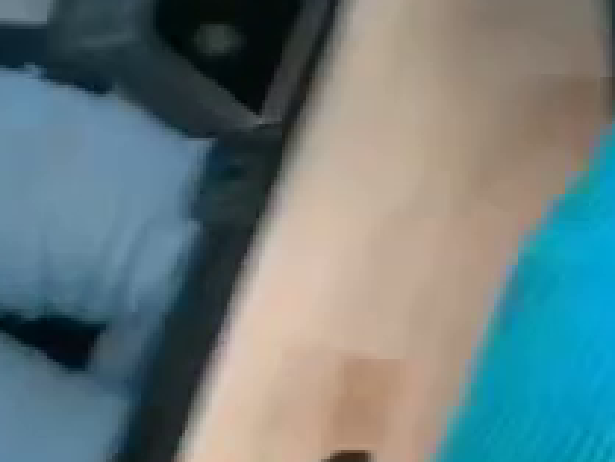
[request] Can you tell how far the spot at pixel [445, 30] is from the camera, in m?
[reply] 0.238 meters
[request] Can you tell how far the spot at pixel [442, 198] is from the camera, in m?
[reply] 0.216 meters
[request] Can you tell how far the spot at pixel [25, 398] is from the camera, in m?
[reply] 0.560 meters
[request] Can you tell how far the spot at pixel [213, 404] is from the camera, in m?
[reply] 0.229 meters
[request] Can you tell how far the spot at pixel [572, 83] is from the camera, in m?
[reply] 0.209 meters
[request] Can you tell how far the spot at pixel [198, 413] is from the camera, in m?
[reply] 0.229 meters
